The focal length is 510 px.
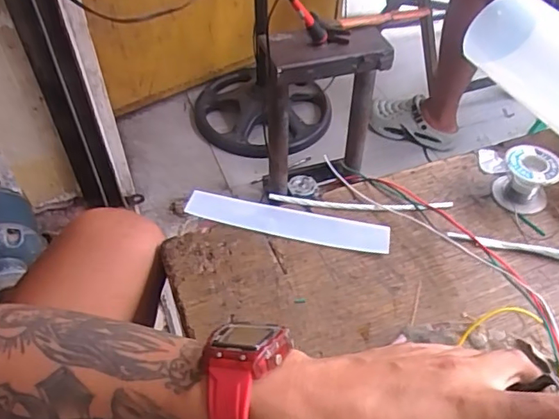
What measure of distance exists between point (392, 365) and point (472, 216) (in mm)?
241

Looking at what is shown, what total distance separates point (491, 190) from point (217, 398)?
13.79 inches

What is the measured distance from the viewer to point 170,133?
160.2 centimetres

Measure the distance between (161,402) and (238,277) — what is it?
15.7cm

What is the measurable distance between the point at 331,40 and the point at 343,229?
725 millimetres

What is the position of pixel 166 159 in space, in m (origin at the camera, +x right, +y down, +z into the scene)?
(-0.344, -0.151, 1.579)

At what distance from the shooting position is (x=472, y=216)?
18.56 inches

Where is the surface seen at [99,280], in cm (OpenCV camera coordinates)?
(-15.3, 6.1, 43.5)

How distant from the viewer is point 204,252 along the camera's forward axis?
17.43 inches

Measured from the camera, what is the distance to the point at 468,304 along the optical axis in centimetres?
40.7

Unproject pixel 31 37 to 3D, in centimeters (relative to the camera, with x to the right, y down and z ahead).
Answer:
(-42.9, -29.7, 89.9)

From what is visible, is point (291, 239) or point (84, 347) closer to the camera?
point (84, 347)

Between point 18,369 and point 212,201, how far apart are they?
0.760 feet

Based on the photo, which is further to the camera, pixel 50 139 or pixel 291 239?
pixel 50 139

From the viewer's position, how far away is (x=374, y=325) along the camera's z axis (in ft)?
1.294

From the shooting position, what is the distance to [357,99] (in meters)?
1.151

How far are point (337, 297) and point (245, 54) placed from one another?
148.5cm

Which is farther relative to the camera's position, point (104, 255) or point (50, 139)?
point (50, 139)

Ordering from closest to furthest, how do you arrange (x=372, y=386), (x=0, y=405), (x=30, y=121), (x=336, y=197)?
(x=372, y=386), (x=0, y=405), (x=336, y=197), (x=30, y=121)

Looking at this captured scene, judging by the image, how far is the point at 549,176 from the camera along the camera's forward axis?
45.0cm

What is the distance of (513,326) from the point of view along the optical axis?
394 millimetres

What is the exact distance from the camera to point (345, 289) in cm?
41.7

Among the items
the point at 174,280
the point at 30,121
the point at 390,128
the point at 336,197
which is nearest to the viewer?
the point at 174,280
